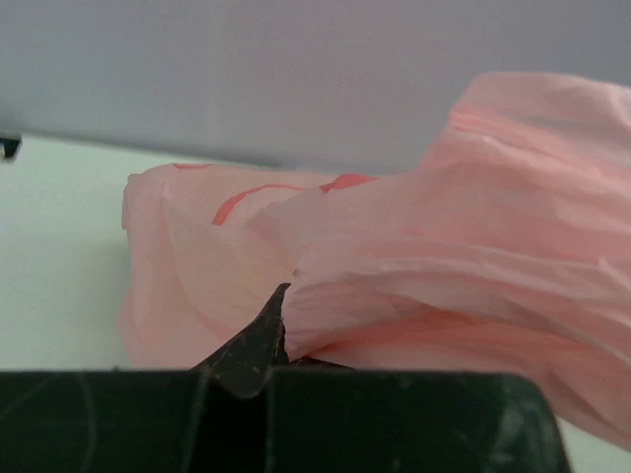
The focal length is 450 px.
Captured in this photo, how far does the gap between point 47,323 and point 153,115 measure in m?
0.234

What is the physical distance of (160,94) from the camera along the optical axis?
46.2cm

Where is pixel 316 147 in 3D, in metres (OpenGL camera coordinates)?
(0.002, 0.103, -0.527)

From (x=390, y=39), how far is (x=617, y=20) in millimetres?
191

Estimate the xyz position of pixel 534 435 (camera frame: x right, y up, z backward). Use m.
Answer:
(0.016, -0.015, -0.032)

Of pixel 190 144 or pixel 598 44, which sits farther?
pixel 190 144

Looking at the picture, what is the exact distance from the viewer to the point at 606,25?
387 mm

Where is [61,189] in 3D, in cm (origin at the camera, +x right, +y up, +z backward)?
(-26.6, 5.0, -47.8)

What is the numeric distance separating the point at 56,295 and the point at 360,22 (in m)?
0.369

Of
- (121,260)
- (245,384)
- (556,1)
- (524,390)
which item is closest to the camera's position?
(524,390)

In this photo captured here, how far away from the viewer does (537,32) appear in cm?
39.4

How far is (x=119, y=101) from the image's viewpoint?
0.471m

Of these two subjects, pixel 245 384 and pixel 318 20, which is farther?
pixel 318 20

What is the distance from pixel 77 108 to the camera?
479 millimetres

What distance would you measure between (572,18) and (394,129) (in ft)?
0.618

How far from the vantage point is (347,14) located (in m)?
0.384

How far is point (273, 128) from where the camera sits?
502 millimetres

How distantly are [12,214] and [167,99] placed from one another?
0.636 feet

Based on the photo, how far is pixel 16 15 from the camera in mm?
389

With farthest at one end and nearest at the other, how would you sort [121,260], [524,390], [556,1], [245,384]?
1. [121,260]
2. [556,1]
3. [245,384]
4. [524,390]

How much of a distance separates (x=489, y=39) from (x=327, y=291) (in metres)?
0.393

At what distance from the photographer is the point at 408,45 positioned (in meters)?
0.409

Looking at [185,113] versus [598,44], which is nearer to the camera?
[598,44]
